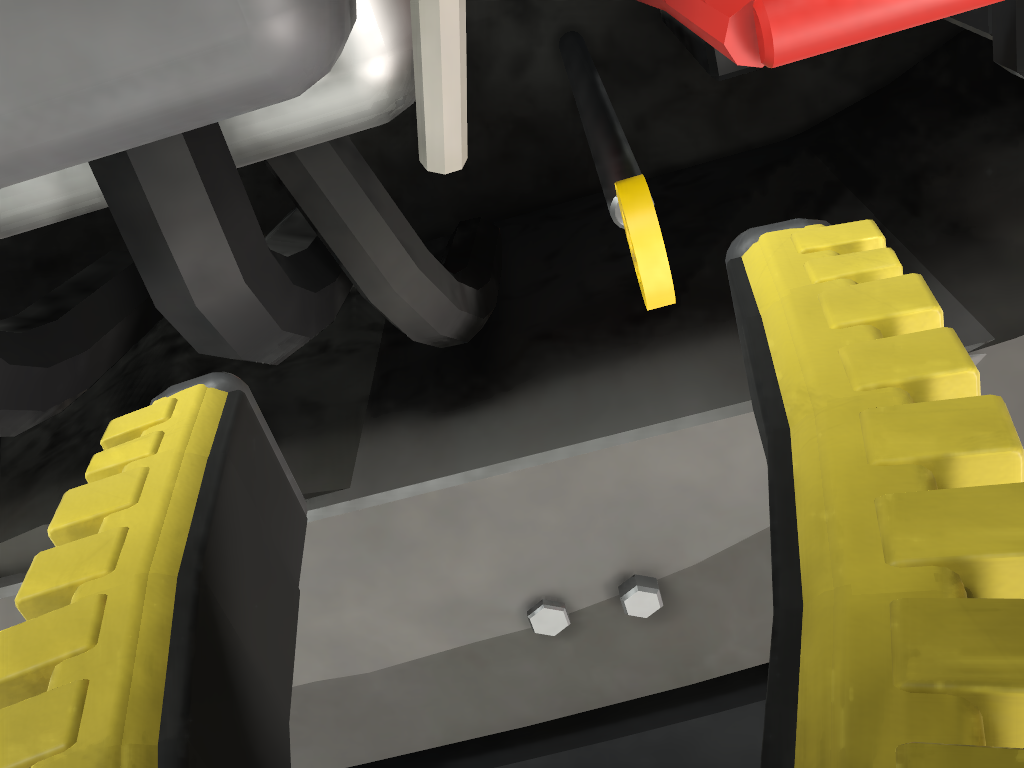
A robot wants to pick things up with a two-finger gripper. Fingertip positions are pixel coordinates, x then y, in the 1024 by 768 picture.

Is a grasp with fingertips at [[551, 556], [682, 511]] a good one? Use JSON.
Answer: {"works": false, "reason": "misses"}

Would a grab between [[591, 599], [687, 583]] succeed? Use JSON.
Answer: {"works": true}

